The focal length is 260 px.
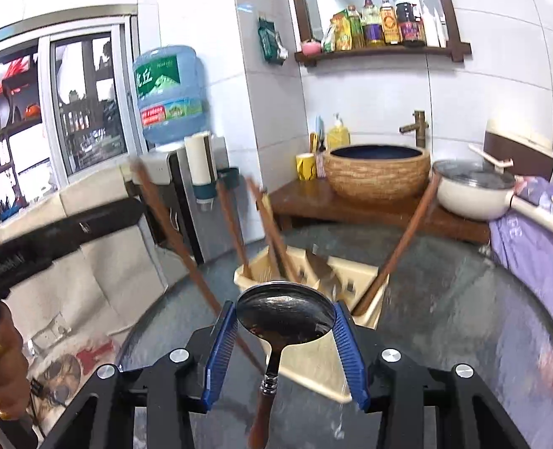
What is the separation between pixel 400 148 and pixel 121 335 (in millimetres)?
1496

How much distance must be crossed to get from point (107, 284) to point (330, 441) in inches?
42.94

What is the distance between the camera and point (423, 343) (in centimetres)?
29.9

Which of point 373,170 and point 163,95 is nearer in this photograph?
point 373,170

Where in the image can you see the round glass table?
(471, 304)

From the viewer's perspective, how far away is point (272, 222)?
0.24m

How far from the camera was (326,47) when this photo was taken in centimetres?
88.4

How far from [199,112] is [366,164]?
0.65m

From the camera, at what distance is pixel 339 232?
0.65m

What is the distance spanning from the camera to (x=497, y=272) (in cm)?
38.3

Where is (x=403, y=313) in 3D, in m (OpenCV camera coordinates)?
(0.206, 0.142, 0.362)

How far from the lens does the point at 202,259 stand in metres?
1.00

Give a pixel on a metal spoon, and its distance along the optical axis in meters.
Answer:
[285,308], 0.109 meters

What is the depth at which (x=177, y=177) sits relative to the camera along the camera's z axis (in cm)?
84.0

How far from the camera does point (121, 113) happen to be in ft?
3.04

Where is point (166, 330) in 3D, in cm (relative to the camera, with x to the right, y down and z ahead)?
(-20.1, 18.9, 40.6)

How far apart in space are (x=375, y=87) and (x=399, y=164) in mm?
506

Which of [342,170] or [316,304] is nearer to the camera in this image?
[316,304]

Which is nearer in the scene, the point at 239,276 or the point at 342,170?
the point at 239,276

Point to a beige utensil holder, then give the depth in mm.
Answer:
[351, 279], 251 mm
